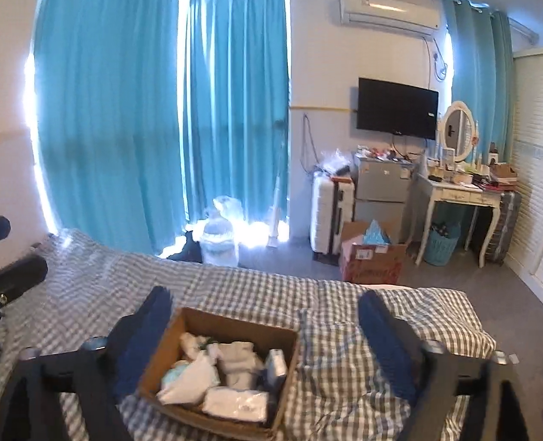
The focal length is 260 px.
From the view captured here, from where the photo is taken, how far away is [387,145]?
6.543ft

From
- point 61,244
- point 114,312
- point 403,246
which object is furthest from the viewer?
point 403,246

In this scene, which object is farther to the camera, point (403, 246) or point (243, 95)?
point (243, 95)

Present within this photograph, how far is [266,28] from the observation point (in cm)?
185.1

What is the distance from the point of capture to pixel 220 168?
2373 mm

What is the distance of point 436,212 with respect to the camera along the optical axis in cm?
198.6

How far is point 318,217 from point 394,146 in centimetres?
91.1

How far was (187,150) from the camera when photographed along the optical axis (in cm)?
223.3

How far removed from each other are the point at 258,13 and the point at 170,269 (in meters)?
2.244

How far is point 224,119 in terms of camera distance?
2196 millimetres

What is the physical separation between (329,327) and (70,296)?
62.7cm

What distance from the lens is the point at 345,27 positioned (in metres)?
1.687

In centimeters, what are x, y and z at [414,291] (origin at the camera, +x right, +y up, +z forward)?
(38.8, -19.2, 62.1)

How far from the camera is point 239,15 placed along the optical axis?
1.795 meters

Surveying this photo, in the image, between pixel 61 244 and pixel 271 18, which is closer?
pixel 61 244

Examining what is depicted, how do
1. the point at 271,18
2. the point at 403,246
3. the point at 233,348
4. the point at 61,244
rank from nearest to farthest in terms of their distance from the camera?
the point at 233,348
the point at 61,244
the point at 403,246
the point at 271,18

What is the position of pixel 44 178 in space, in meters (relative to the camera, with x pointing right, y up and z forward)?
(-0.954, 0.176, 0.798)

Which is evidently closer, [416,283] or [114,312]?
[114,312]

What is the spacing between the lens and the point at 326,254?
2036 mm

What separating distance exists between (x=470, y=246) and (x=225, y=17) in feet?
10.274

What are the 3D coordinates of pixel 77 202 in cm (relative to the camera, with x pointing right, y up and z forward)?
(-100.9, 9.3, 110.5)

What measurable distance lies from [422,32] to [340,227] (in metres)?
1.830

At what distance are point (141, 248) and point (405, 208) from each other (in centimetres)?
208.9
